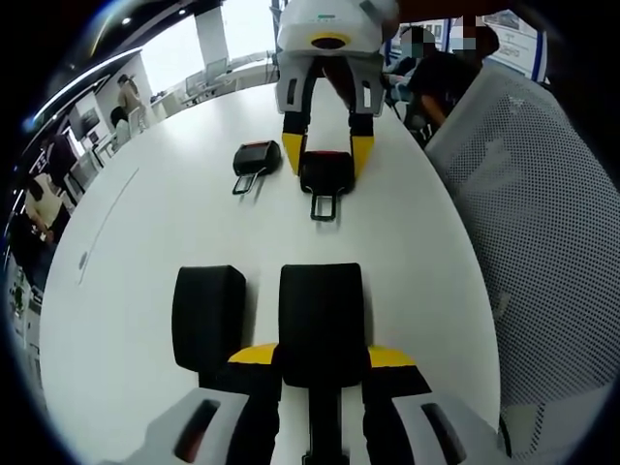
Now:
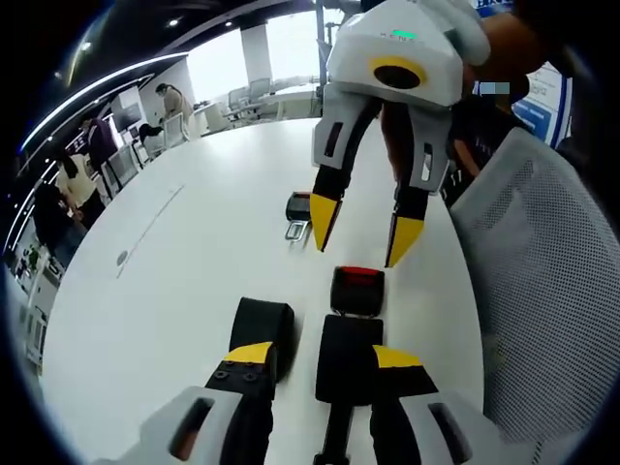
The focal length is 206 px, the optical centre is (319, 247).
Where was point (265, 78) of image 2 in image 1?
[222, 59]
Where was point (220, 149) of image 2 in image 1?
[173, 128]
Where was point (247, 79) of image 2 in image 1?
[203, 63]
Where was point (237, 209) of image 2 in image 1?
[186, 176]
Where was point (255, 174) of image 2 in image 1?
[205, 141]
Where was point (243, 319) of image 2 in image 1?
[183, 290]
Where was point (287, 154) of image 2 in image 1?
[239, 116]
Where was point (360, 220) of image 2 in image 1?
hidden
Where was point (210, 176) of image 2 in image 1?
[162, 154]
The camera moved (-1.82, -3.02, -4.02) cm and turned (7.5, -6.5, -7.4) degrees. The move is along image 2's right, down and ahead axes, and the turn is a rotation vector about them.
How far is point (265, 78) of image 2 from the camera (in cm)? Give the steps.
Same point in image 1: (222, 59)
Lens distortion: too large to triangulate
Depth ≈ 282.0 cm
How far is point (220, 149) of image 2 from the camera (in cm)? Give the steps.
Same point in image 1: (173, 128)
Lens distortion: too large to triangulate
Depth ≈ 53.3 cm
